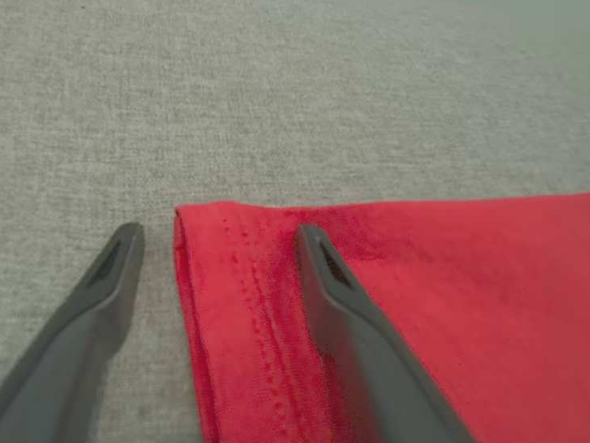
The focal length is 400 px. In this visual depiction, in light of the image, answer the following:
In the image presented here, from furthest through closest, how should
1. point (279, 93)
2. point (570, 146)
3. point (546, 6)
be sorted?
point (546, 6), point (570, 146), point (279, 93)

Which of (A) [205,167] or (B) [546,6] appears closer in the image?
(A) [205,167]

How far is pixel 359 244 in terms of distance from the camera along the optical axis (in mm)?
106

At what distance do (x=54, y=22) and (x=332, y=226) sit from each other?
4.77 inches

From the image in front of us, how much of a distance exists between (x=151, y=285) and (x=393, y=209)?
0.222 ft

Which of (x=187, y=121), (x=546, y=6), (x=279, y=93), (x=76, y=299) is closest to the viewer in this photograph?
(x=76, y=299)

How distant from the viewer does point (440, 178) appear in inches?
5.29

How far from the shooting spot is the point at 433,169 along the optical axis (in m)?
0.136

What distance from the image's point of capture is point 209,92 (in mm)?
125

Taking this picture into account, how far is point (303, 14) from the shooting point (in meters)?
0.177

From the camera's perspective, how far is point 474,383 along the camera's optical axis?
0.309 ft

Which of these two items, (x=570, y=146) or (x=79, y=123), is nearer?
(x=79, y=123)

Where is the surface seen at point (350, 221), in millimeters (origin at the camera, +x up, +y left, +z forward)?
(0, -14, 109)

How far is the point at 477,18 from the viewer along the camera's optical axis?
232 mm

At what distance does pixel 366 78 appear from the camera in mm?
157

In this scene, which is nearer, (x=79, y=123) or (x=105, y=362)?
(x=105, y=362)

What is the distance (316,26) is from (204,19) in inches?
1.96

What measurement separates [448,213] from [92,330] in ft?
0.321

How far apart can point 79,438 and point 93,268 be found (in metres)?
0.032

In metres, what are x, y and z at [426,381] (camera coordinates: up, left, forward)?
(-0.026, -0.021, 0.069)

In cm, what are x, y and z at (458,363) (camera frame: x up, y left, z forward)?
(-3.1, -3.6, 9.6)

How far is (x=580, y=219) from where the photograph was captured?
0.139m
